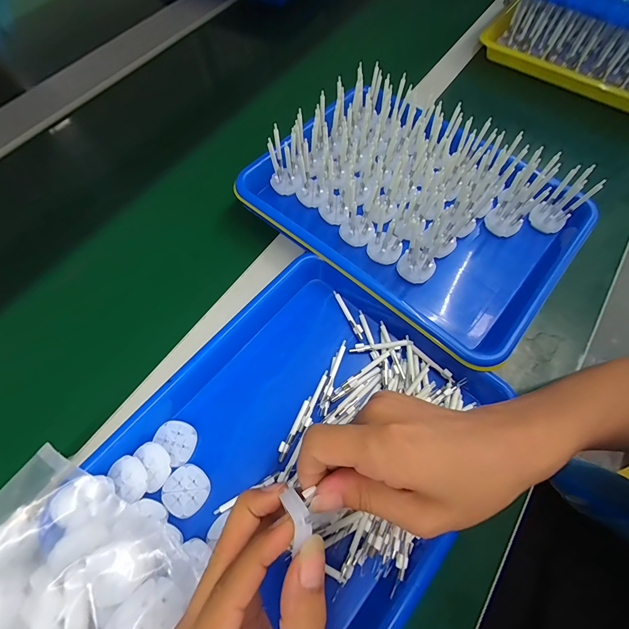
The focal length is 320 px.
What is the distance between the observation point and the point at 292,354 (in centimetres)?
32.4

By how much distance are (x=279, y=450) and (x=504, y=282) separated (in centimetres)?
28.2

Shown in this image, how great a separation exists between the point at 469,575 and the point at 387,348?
192mm

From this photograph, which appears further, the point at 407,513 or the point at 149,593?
the point at 149,593

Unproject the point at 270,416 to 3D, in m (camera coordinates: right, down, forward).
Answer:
(-0.041, 0.096, 0.302)

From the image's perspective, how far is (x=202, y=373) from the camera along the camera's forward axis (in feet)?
1.019

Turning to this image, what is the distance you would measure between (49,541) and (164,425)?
10.1 centimetres

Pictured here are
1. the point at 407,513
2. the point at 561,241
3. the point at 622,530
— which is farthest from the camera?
the point at 561,241

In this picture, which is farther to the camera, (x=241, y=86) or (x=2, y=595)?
(x=241, y=86)

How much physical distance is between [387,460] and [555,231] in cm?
34.1

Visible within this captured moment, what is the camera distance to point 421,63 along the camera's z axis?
537 millimetres

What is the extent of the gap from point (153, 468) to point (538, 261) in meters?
0.419

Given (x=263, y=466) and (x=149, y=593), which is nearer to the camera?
(x=149, y=593)

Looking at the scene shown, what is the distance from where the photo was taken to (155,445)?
271 millimetres

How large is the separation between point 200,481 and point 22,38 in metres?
1.673

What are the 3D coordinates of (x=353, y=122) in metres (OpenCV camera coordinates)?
(0.049, -0.241, 0.404)

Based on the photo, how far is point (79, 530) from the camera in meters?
0.227

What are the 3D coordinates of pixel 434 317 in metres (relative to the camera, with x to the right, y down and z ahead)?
(0.117, 0.003, 0.314)

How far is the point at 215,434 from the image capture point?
289 millimetres

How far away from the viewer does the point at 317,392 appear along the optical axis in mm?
293

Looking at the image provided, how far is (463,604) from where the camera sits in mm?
253

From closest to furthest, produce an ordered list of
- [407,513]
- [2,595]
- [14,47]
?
[407,513] → [2,595] → [14,47]

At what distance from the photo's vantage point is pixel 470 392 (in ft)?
0.964
